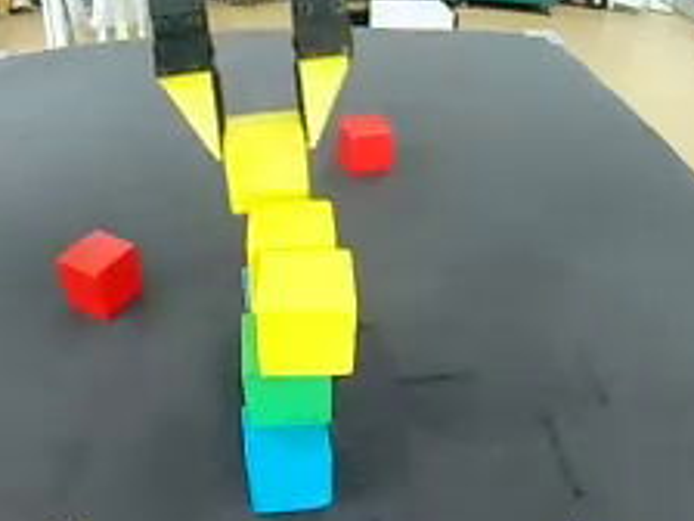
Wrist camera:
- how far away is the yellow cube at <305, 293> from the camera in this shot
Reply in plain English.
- About 200 mm.
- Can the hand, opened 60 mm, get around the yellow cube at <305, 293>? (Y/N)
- Y
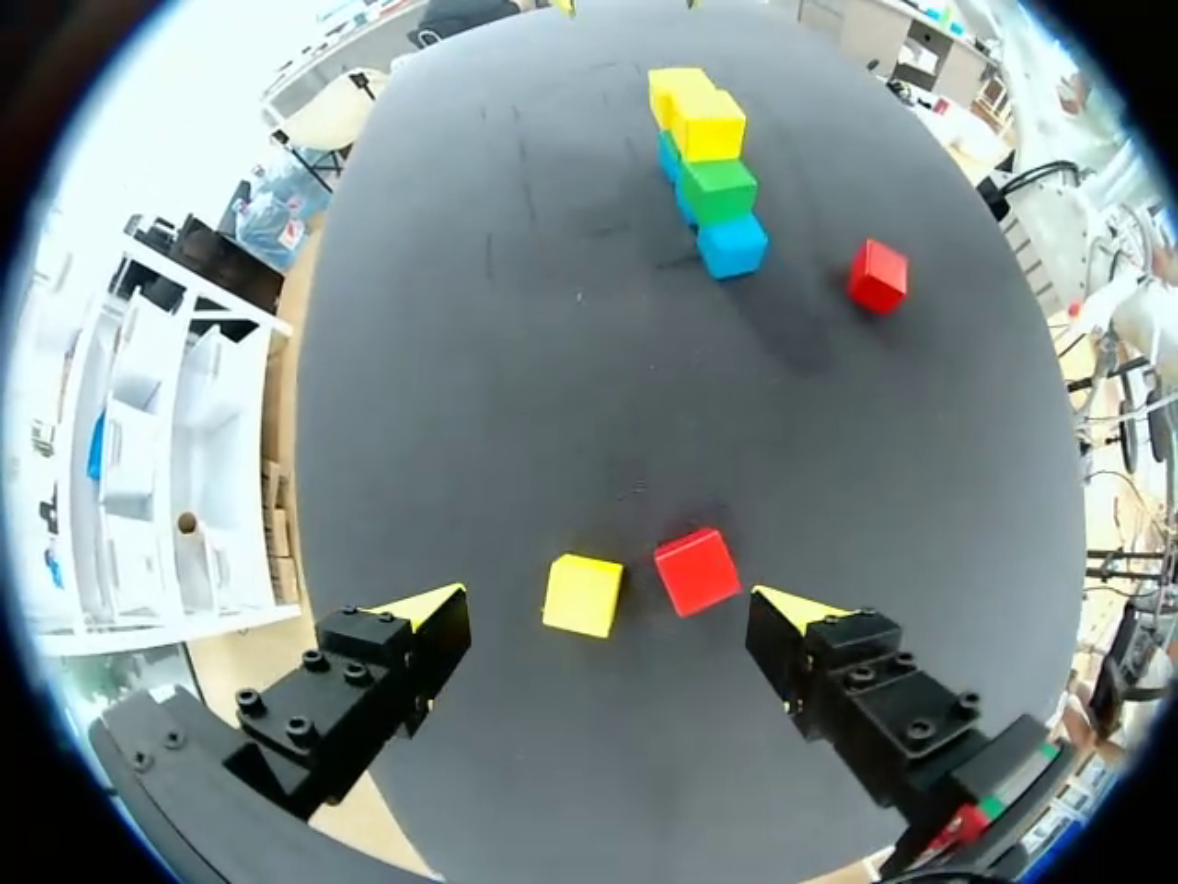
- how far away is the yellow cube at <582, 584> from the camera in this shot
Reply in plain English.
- About 165 mm.
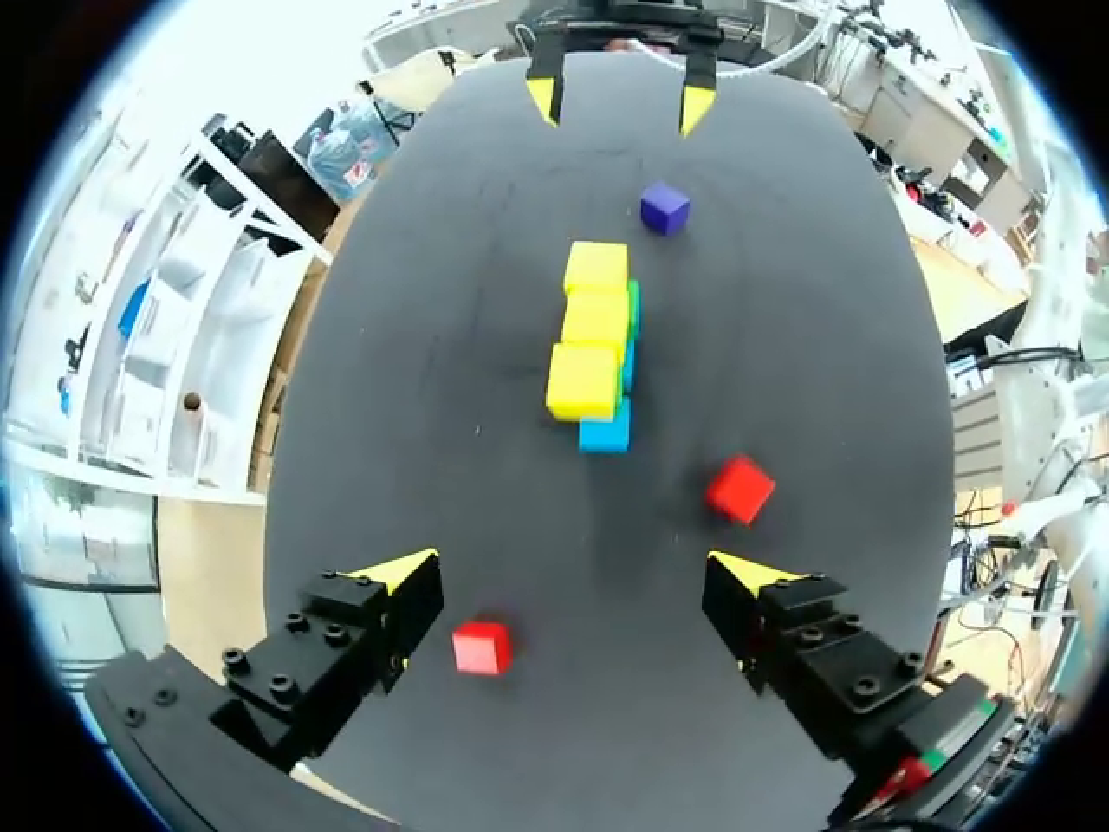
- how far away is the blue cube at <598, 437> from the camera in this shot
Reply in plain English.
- About 221 mm.
